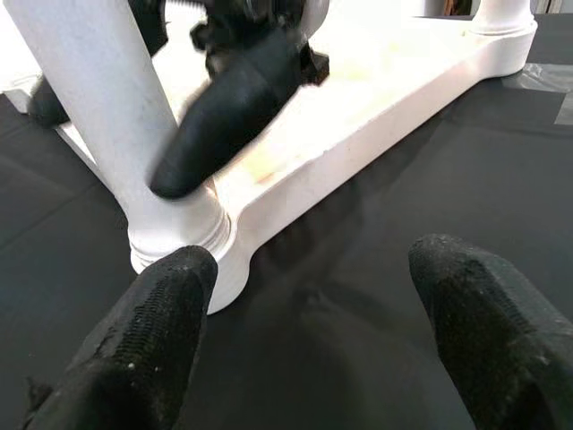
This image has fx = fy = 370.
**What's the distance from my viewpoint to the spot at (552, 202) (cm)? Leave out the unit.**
21.8

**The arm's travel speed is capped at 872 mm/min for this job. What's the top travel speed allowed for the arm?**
The arm's travel speed is capped at 872 mm/min.

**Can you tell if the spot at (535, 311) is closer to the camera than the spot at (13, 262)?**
Yes.

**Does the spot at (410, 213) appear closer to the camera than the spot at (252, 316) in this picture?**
No.

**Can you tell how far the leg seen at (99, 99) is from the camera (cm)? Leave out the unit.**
13.1

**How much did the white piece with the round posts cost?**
I can't tell its price from a photo.

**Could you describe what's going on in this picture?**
A white piece with a raised rim and round posts at its corners rests on a black surface. Two dark, textured gripper fingers reach in from the bottom, and another black, finger-like mechanism hangs blurred near the closest post. The background is bright at the top.

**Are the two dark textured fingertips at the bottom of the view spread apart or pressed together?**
They are spread apart, with a clear gap between them.

